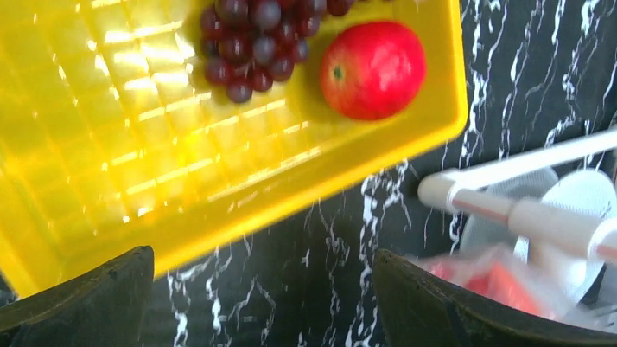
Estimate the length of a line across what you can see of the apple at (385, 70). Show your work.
Actual size ≈ 8.1 cm
Edges: (320, 70), (426, 70)
Size in the image = 426 - 320 = 106 px
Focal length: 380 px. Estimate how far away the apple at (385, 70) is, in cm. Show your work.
Distance from the camera = focal length · actual size / size in the image = 380 · 8.1 / 106 = 29.0 cm
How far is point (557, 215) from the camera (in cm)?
27.2
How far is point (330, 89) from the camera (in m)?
0.294
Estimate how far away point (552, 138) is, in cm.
48.4
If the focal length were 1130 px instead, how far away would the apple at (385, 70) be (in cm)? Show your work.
Distance from the camera = focal length · actual size / size in the image = 1130 · 8.1 / 106 = 86.3 cm
